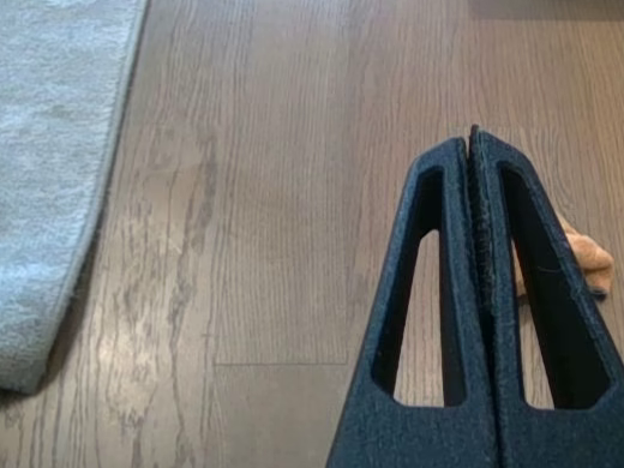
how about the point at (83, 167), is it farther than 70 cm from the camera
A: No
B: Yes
B
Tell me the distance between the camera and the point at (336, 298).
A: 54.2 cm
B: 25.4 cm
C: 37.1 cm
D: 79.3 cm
D
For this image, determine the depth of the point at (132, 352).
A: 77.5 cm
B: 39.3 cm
A
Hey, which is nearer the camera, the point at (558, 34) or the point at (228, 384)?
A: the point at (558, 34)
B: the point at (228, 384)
B
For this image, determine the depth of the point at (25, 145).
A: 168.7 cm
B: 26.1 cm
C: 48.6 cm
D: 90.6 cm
D
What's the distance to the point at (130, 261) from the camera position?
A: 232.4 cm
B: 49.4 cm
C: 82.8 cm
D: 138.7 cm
C
